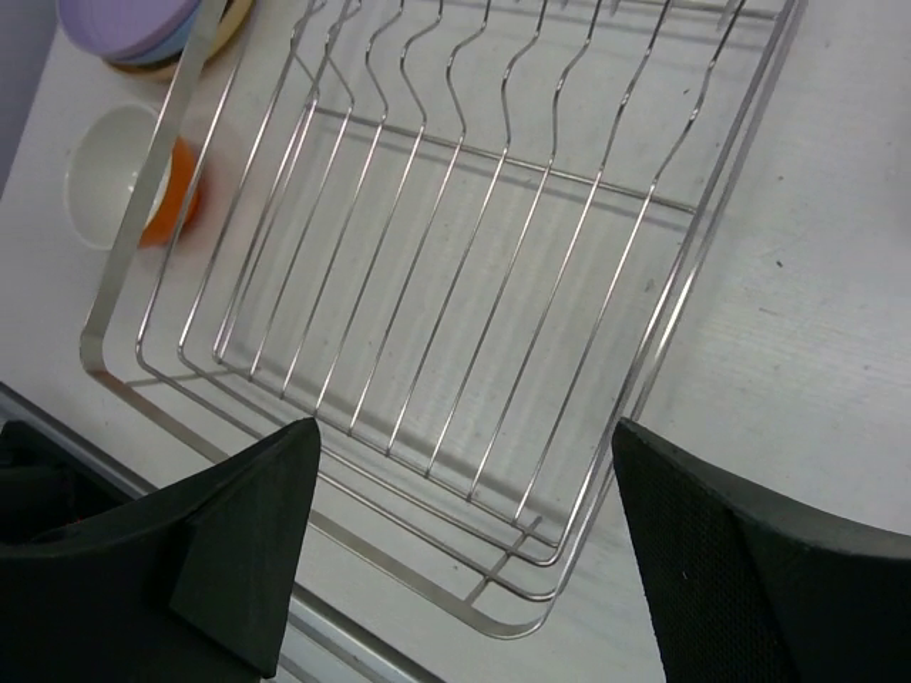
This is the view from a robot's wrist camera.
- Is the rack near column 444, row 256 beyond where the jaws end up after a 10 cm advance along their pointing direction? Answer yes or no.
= Yes.
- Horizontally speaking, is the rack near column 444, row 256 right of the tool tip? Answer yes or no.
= No.
